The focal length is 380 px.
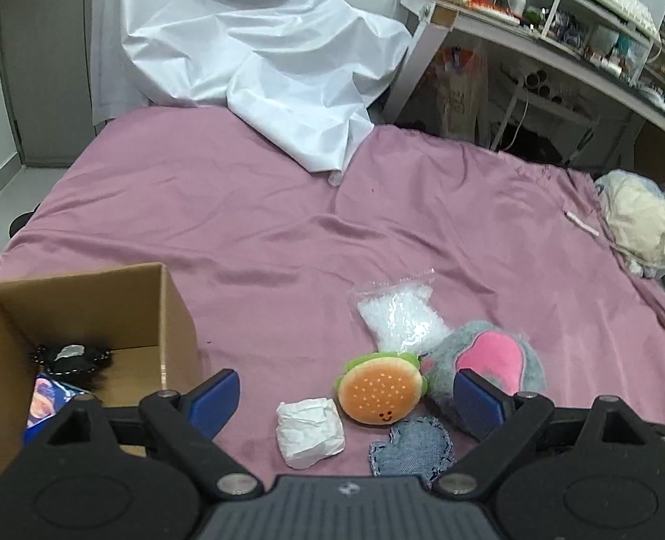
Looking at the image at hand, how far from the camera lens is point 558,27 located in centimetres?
64.5

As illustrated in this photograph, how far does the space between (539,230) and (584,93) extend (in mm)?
795

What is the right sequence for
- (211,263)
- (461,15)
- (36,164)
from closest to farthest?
(211,263), (461,15), (36,164)

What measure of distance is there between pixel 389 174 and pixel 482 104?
556 mm

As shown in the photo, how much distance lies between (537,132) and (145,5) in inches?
44.04

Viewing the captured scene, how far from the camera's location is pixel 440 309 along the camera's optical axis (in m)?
0.340

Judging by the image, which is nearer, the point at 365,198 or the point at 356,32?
the point at 365,198

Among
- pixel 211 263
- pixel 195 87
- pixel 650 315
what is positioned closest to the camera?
pixel 211 263

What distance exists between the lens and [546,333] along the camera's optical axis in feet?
1.094

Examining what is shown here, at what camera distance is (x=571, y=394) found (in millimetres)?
290

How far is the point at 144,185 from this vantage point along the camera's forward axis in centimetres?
41.0

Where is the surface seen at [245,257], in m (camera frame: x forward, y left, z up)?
(0.354, 0.083, 0.013)

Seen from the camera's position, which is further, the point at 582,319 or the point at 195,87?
the point at 195,87

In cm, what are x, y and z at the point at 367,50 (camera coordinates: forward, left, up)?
(61.6, -6.1, 41.1)

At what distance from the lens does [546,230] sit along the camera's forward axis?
47.9cm

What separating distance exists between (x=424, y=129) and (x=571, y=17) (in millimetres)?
569

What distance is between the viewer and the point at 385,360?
253 millimetres

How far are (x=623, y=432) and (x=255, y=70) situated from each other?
683 millimetres

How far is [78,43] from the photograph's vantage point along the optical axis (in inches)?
32.76

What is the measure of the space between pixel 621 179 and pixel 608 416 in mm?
675

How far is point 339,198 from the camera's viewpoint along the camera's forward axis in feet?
1.394

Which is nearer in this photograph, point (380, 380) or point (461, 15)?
point (380, 380)

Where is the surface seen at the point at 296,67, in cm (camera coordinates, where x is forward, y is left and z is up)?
(62.2, 6.9, 37.3)
